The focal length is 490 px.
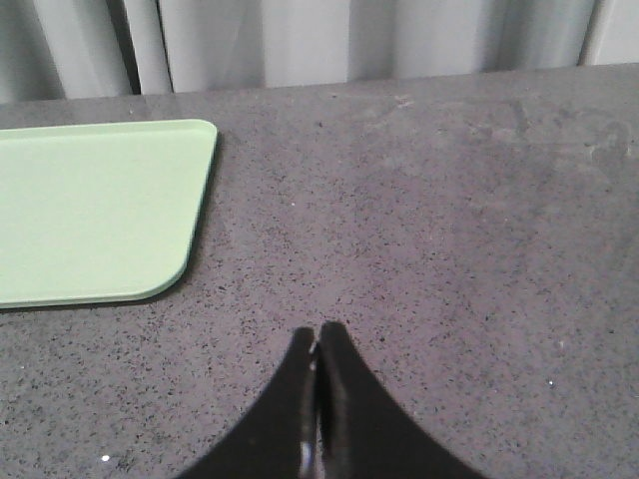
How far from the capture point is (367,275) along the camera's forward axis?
370 mm

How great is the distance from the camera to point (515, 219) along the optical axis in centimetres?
41.1

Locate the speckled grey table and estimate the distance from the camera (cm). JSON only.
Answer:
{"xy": [449, 221], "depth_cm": 41.5}

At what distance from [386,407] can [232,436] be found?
2.4 cm

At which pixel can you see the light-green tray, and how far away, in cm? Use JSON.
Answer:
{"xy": [95, 210], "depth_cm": 44.5}

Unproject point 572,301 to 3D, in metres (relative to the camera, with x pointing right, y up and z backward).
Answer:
(0.177, -0.051, -0.342)

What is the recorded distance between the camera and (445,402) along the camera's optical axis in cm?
29.0

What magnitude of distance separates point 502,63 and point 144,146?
46.4 centimetres

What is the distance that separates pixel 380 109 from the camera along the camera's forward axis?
0.576 m

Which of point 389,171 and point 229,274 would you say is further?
point 389,171

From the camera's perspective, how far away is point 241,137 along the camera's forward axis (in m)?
0.540

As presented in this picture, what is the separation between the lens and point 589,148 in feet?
1.597

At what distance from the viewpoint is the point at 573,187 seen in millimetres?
440

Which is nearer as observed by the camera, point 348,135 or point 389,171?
point 389,171

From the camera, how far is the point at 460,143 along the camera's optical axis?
0.508 metres

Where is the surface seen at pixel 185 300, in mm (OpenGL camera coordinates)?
(-96, -53, -361)

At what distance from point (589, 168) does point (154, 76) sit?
0.512 m

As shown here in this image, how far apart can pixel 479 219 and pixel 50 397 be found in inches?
13.35
